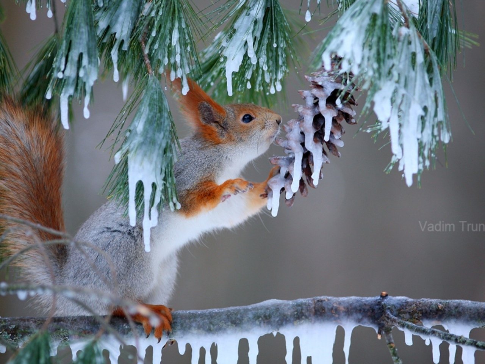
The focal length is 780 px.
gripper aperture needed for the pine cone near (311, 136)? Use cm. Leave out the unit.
3.9
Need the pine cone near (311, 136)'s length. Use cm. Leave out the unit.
10.8
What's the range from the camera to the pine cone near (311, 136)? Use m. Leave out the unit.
0.502
